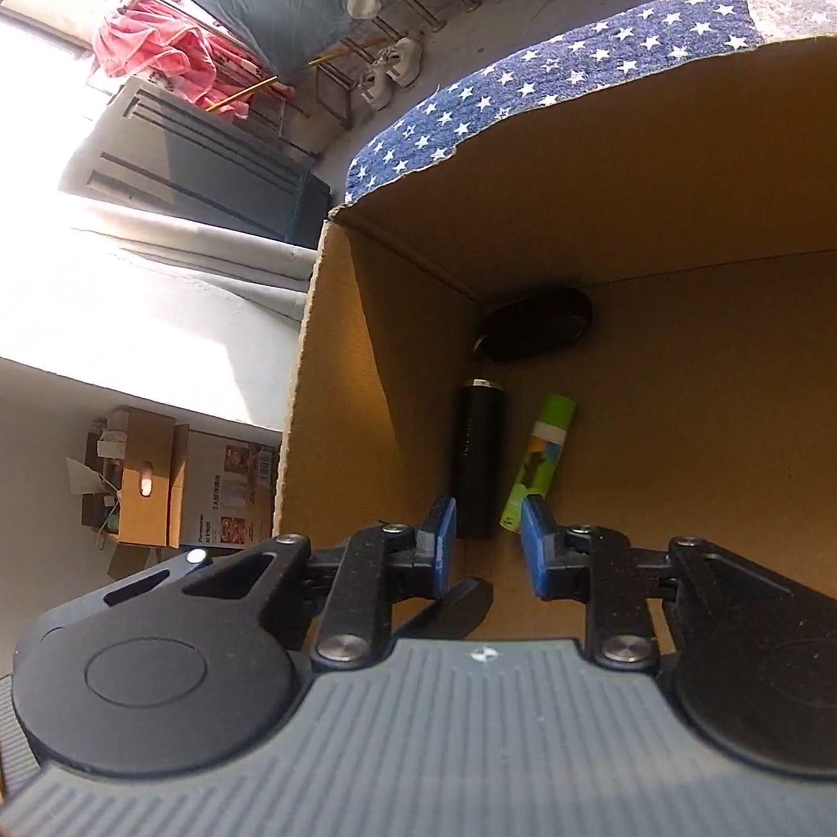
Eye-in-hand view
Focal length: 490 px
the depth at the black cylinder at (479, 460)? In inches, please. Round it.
The range from the camera to the black cylinder at (479, 460) is 10in.
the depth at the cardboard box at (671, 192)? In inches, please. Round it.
The range from the camera to the cardboard box at (671, 192) is 6in.
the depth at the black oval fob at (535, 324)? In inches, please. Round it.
The range from the camera to the black oval fob at (535, 324) is 10in.
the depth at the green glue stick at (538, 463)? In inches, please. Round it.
The range from the camera to the green glue stick at (538, 463) is 9in.
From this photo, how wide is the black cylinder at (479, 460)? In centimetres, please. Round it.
The breadth of the black cylinder at (479, 460) is about 3cm.
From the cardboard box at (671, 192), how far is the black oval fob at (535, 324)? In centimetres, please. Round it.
A string stretched from the cardboard box at (671, 192) to the black oval fob at (535, 324) would measure 11cm.
